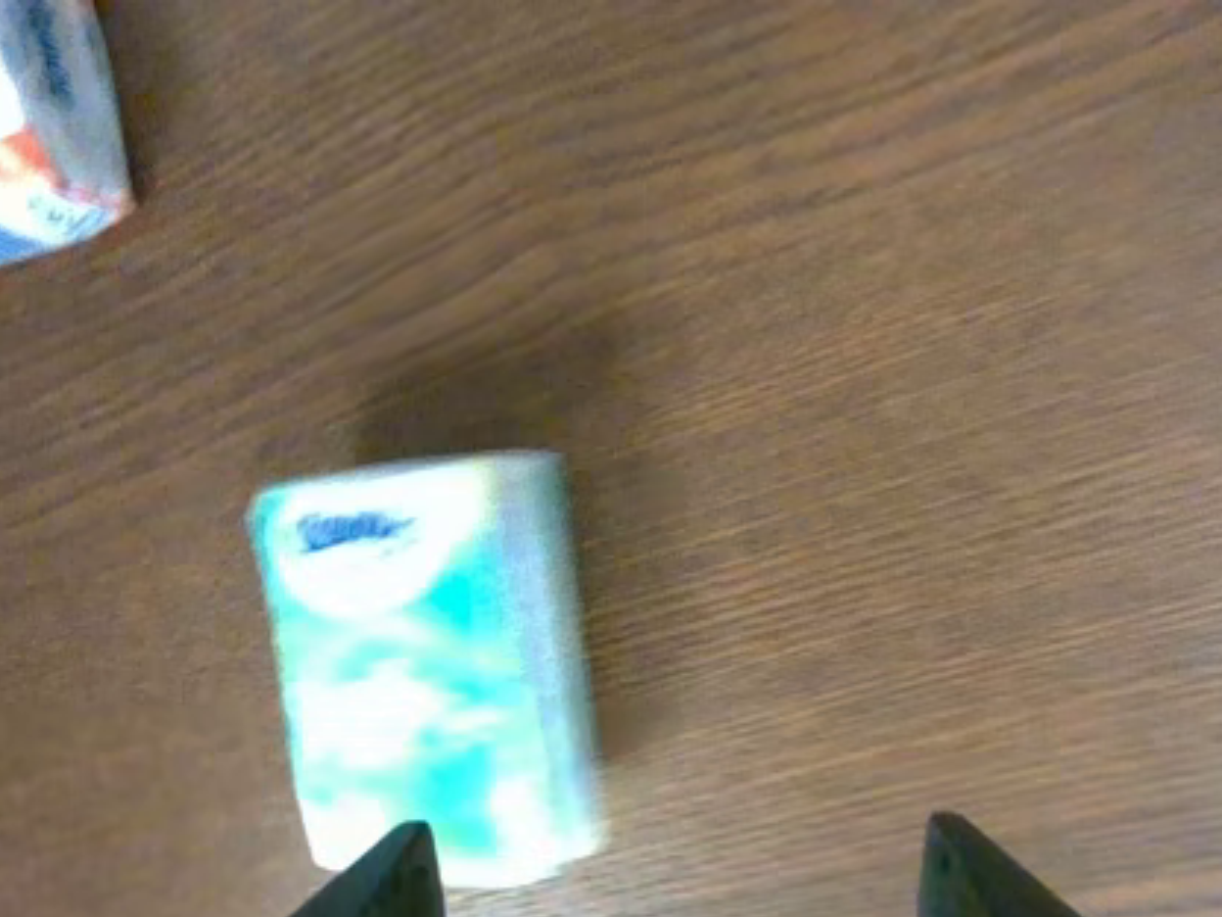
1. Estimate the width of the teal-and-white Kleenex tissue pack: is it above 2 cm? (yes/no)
Yes
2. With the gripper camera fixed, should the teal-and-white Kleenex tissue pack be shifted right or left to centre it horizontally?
Right
